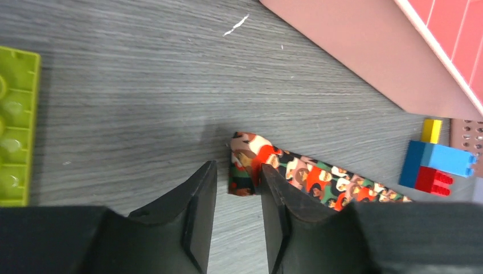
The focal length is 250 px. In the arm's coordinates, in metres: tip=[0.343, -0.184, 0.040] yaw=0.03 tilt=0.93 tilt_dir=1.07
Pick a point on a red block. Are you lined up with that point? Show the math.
Red block: pixel (433, 181)
Spot straight below the gripper: (236, 167)
Offset right in the picture ≈ 0.288 m
Offset up in the picture ≈ -0.053 m
Picture right, in the arm's axes = (cos(yaw), sin(yaw)) = (cos(0.03), sin(0.03)) = (1.000, 0.030)
Picture up, in the arm's axes = (-sin(yaw), cos(yaw)) = (-0.030, 1.000)
Move = offset right · picture right + offset up · picture up = 0.288 · (1.000, 0.030) + (-0.053) · (-0.030, 1.000) = (0.290, -0.044) m
New position = tip + move = (0.343, -0.184) + (0.290, -0.044) = (0.633, -0.228) m
Length of the move = √(0.290² + (-0.044)²) = 0.293 m
Lined up (within 0.02 m)? 0.293 ≥ 0.02, so no
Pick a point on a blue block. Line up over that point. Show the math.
Blue block: pixel (416, 146)
Spot straight below the gripper: (236, 167)
Offset right in the picture ≈ 0.299 m
Offset up in the picture ≈ -0.013 m, after correcting for the viewing angle (in raw pixels, the point is above the landing spot)
Picture right, in the arm's axes = (cos(yaw), sin(yaw)) = (cos(0.03), sin(0.03)) = (1.000, 0.030)
Picture up, in the arm's axes = (-sin(yaw), cos(yaw)) = (-0.030, 1.000)
Move = offset right · picture right + offset up · picture up = 0.299 · (1.000, 0.030) + (-0.013) · (-0.030, 1.000) = (0.299, -0.004) m
New position = tip + move = (0.343, -0.184) + (0.299, -0.004) = (0.642, -0.188) m
Length of the move = √(0.299² + (-0.004)²) = 0.299 m
Already lined up (within 0.02 m)? 0.299 ≥ 0.02, so no
